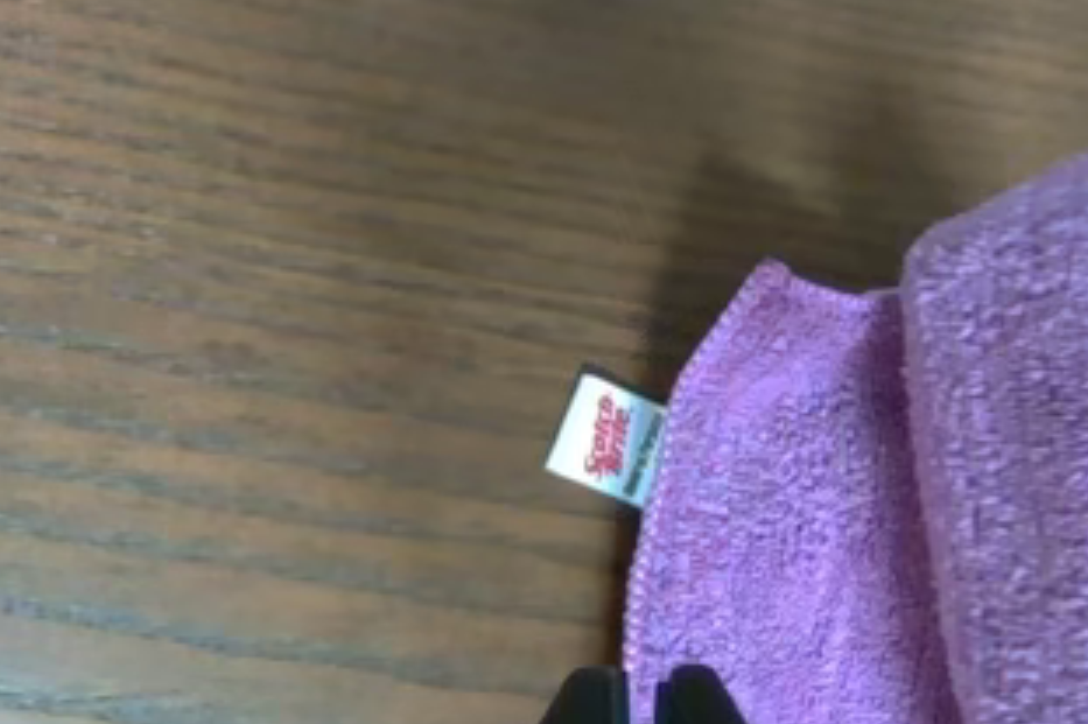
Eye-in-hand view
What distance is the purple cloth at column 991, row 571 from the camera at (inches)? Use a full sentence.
The camera sees the purple cloth at column 991, row 571 at a depth of 6.8 inches.
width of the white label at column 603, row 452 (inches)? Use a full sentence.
The estimated width of the white label at column 603, row 452 is 0.8 inches.
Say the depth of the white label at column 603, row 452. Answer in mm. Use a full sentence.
In this image, the depth of the white label at column 603, row 452 is roughly 227 millimeters.
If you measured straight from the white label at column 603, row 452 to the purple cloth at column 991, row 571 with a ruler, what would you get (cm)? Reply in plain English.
Straight-line distance, the white label at column 603, row 452 to the purple cloth at column 991, row 571: 8.2 centimeters.
